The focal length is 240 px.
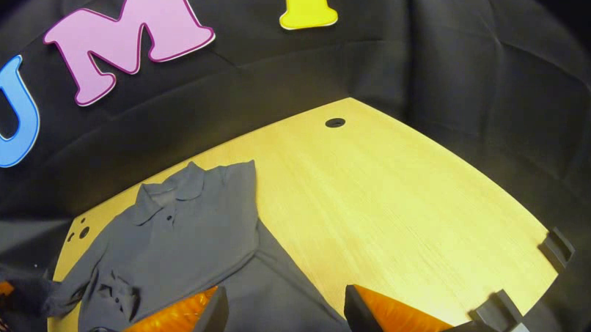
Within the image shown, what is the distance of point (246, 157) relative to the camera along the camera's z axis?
0.59 meters

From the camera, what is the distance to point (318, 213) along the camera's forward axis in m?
0.38

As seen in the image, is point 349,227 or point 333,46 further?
point 333,46

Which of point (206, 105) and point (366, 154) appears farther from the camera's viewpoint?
point (206, 105)

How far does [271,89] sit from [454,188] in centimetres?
50.8

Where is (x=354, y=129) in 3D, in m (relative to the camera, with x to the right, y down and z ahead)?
(0.149, -0.107, 0.575)

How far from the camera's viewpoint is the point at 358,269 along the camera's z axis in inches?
10.71

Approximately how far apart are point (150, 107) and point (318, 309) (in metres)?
0.58

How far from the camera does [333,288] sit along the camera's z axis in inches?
10.15

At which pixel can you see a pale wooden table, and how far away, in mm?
(394, 207), 344 mm

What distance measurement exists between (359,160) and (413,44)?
50.0 centimetres

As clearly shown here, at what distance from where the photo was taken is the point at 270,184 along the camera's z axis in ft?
1.56

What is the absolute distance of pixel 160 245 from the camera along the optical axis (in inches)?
14.93

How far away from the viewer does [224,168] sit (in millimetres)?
530

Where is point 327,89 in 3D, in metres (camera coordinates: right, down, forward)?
(0.098, -0.263, 0.675)

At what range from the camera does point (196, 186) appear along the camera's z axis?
0.51m

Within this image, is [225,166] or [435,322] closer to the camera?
[435,322]

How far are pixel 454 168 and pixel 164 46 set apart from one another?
0.65m
